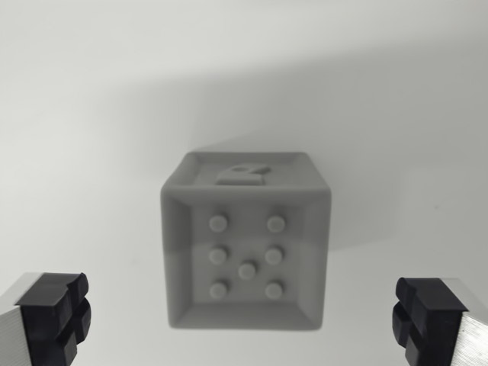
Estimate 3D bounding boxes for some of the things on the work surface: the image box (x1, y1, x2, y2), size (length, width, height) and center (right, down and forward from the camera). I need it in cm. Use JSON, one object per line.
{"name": "gray cube block", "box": [161, 152, 331, 330], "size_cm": [5.5, 5.4, 5.2], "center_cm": [0.1, 1.9, 15.5]}

